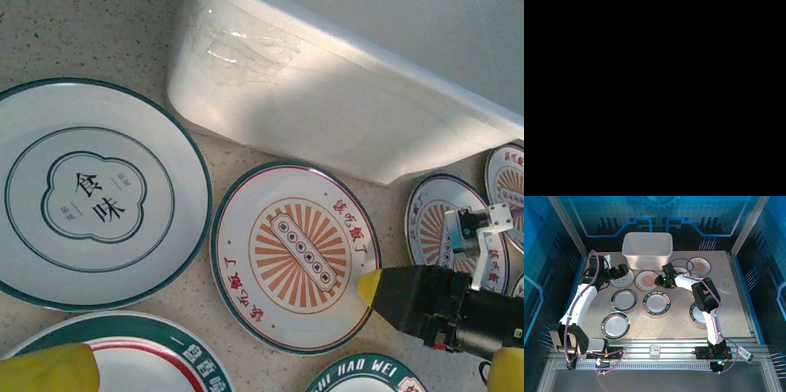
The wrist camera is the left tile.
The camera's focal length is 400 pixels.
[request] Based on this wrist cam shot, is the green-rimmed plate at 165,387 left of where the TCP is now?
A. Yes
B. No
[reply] A. Yes
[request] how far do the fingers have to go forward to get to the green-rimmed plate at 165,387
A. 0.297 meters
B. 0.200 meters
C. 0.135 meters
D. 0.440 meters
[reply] C. 0.135 meters
